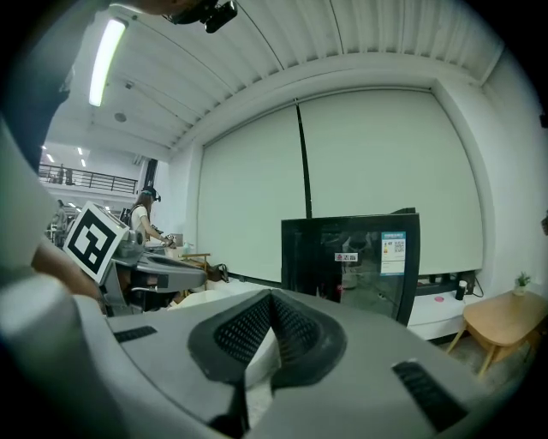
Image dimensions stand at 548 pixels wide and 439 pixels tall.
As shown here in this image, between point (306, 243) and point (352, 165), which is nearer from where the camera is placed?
point (306, 243)

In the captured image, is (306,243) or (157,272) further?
(306,243)

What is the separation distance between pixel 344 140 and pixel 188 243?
6.622 ft

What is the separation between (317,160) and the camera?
1135 mm

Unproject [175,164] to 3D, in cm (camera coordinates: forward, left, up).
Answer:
(207.1, 194.0, 116.3)

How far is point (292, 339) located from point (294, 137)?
60.24 inches

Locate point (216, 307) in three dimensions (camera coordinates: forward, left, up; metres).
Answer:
(0.076, 0.040, -0.058)

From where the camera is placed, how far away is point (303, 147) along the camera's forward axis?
118.5 cm

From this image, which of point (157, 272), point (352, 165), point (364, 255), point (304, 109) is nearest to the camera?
point (157, 272)

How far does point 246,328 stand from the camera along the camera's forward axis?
0.073 m

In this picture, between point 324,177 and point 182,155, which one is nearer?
point 324,177

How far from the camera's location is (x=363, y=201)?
37.13 inches

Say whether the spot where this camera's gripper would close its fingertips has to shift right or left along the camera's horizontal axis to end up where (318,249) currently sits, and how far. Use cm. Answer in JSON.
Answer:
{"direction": "right", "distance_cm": 12.5}

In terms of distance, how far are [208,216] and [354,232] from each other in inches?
73.70

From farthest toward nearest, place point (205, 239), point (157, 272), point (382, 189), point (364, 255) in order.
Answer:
point (205, 239) → point (382, 189) → point (364, 255) → point (157, 272)

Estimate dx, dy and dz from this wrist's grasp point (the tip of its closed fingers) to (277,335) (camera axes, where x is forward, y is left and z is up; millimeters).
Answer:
(-25, -10, -34)

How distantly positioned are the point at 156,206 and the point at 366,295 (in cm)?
388.0

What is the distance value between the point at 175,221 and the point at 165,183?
113.3cm

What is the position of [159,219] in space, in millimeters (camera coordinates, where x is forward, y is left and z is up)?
(2342, 2558, 71)

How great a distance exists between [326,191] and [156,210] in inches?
142.31

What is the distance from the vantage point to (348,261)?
0.293 m

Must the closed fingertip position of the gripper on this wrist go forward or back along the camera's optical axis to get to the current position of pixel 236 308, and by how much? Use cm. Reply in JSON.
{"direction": "back", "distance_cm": 3.0}

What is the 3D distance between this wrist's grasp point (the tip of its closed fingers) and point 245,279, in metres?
1.568

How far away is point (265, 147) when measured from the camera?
4.508ft

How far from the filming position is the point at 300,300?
0.288 ft

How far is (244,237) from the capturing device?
144.8 cm

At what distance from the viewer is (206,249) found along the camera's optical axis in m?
1.769
